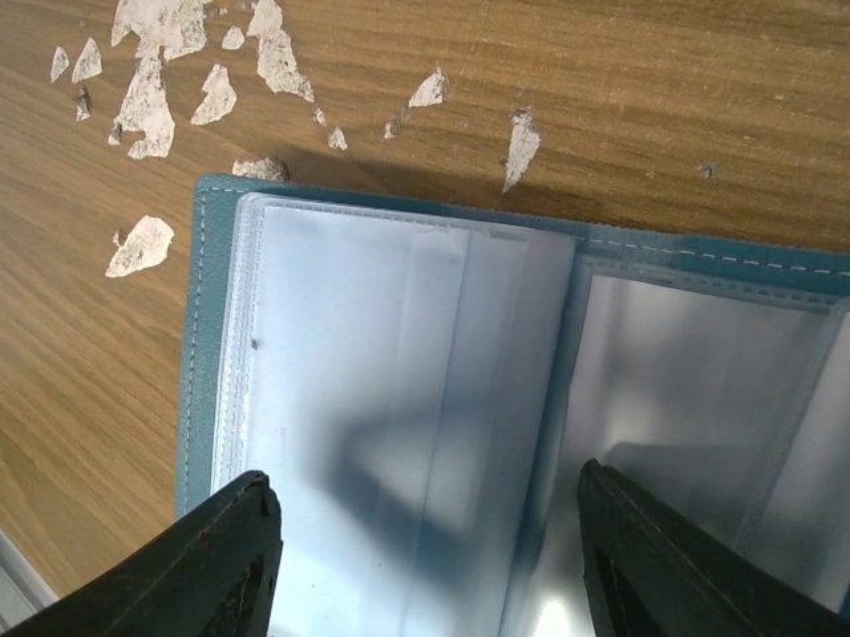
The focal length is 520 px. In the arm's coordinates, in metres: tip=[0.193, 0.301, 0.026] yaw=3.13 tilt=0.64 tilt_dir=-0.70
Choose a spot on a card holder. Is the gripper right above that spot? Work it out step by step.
Card holder: pixel (399, 400)
Spot straight below the gripper: (429, 499)
Error right in the image ≈ -0.003 m
Error up in the image ≈ 0.019 m
Image right, in the arm's axes = (cos(yaw), sin(yaw)) = (cos(3.13), sin(3.13)) = (-1.000, 0.012)
Image up, in the arm's axes = (-sin(yaw), cos(yaw)) = (-0.012, -1.000)
Move = error right · image right + error up · image up = -0.003 · (-1.000, 0.012) + 0.019 · (-0.012, -1.000) = (0.003, -0.019) m
New position = tip + move = (0.193, 0.301) + (0.003, -0.019) = (0.196, 0.282) m
Length of the move = √(0.003² + (-0.019)²) = 0.019 m
Lined up (within 0.02 m)? 0.019 < 0.02, so yes
